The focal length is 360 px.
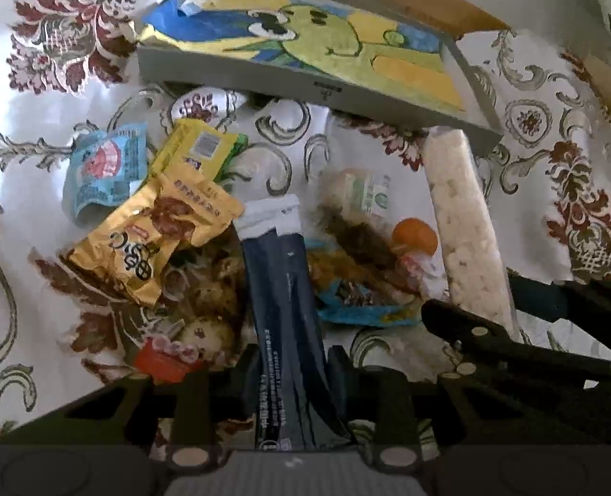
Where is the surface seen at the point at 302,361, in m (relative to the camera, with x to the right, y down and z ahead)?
(-0.001, 0.047, 0.141)

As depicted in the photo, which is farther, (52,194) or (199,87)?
(199,87)

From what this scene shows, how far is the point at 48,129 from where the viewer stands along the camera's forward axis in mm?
219

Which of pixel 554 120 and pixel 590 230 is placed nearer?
pixel 590 230

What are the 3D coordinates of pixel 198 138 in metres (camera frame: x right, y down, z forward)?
(-0.079, -0.082, 0.246)

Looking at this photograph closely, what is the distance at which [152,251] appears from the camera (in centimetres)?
19.5

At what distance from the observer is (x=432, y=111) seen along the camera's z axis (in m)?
0.287

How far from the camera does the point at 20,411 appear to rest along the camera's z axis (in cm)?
11.7

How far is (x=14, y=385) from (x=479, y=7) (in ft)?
2.361

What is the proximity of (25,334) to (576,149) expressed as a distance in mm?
461

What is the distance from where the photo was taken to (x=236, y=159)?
0.840ft

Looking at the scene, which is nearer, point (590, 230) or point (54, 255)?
point (54, 255)

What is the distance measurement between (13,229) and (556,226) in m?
0.389

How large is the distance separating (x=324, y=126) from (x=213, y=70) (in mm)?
107

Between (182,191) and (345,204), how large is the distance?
117 mm

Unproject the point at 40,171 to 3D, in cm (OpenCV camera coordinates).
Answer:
(-19.0, -5.9, 19.9)

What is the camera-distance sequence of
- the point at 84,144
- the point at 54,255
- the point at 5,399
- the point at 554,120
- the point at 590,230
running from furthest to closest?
the point at 554,120 → the point at 590,230 → the point at 84,144 → the point at 54,255 → the point at 5,399

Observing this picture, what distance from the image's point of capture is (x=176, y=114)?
0.263 meters

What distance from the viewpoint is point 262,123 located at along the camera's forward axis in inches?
10.62

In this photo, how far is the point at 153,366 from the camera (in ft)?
0.494

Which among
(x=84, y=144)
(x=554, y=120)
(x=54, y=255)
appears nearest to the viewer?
(x=54, y=255)

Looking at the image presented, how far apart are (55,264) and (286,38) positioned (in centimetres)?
33.5

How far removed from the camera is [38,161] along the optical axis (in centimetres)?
20.1
